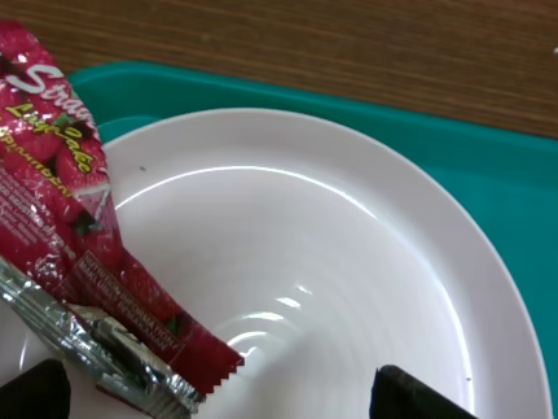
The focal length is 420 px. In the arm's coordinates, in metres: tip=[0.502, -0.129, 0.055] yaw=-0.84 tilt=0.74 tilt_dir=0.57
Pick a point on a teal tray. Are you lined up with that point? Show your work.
Teal tray: at (545, 192)
Spot straight below the gripper: (213, 381)
Error right in the image ~ 0.152 m
Error up in the image ~ 0.076 m
Image right, in the arm's axes = (cos(yaw), sin(yaw)) = (cos(-0.84), sin(-0.84)) = (0.667, -0.745)
Image up, in the arm's axes = (-sin(yaw), cos(yaw)) = (0.745, 0.667)
Move = error right * image right + error up * image up = 0.152 * (0.667, -0.745) + 0.076 * (0.745, 0.667) = (0.158, -0.063) m
New position = tip + move = (0.502, -0.129) + (0.158, -0.063) = (0.660, -0.192) m
Distance to move = sqrt(0.158**2 + (-0.063)**2) = 0.170 m
Lined up (within 0.02 m)? 0.170 >= 0.02, so no
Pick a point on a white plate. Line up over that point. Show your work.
White plate: at (294, 231)
Spot straight below the gripper: (213, 381)
Error right in the image ~ 0.035 m
Error up in the image ~ 0.051 m
Image right, in the arm's axes = (cos(yaw), sin(yaw)) = (cos(-0.84), sin(-0.84)) = (0.667, -0.745)
Image up, in the arm's axes = (-sin(yaw), cos(yaw)) = (0.745, 0.667)
Move = error right * image right + error up * image up = 0.035 * (0.667, -0.745) + 0.051 * (0.745, 0.667) = (0.061, 0.008) m
New position = tip + move = (0.502, -0.129) + (0.061, 0.008) = (0.563, -0.121) m
Distance to move = sqrt(0.061**2 + 0.008**2) = 0.062 m
Lined up already (within 0.02 m)? 0.062 >= 0.02, so no
